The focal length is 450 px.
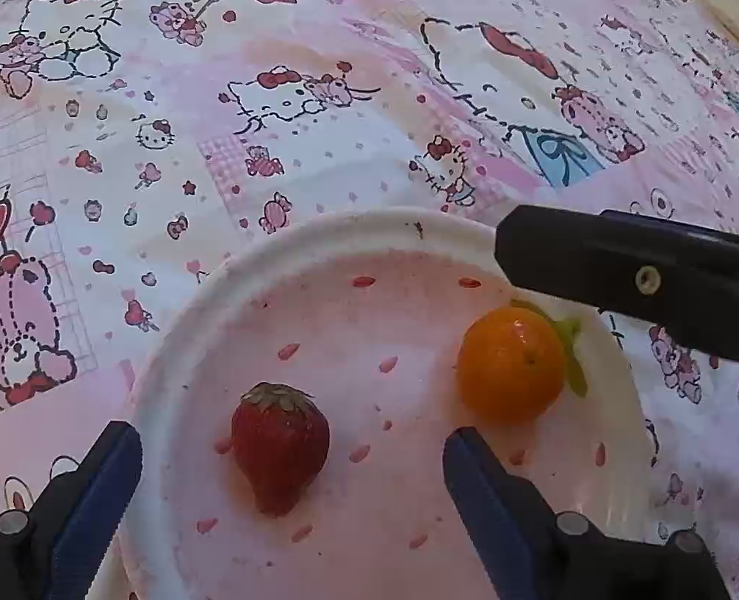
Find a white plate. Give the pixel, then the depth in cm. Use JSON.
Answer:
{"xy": [171, 354], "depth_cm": 13.7}

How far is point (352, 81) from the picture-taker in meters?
0.220

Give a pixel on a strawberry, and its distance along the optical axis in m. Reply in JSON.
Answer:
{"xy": [281, 446], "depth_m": 0.131}

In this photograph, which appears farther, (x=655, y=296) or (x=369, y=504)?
(x=369, y=504)

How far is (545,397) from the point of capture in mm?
155

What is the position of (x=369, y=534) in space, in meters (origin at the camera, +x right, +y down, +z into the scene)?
(0.003, 0.084, 0.149)

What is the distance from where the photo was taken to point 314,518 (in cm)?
14.7

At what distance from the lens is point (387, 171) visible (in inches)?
7.71

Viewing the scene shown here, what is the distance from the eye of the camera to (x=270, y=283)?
0.525 ft

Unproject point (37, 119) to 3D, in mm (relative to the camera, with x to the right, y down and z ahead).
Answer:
(-166, -97, 173)

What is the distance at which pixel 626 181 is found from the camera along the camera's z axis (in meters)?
0.226

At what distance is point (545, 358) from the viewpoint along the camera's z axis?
15.4cm

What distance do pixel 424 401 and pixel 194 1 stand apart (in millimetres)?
278

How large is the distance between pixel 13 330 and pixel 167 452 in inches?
3.00

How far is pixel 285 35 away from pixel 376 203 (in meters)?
0.133

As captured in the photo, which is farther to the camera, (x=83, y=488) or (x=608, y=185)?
(x=608, y=185)

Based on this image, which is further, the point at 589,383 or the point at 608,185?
the point at 608,185

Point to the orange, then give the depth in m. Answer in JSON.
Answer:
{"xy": [510, 365], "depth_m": 0.153}

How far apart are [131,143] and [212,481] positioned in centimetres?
15.2

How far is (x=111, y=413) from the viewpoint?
0.129m
